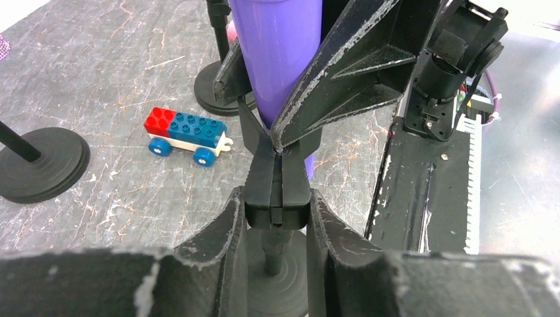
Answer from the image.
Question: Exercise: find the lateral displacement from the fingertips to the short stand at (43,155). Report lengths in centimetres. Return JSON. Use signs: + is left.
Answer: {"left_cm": 30.6}

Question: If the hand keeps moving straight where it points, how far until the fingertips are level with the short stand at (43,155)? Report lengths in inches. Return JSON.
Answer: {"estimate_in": 6.1}

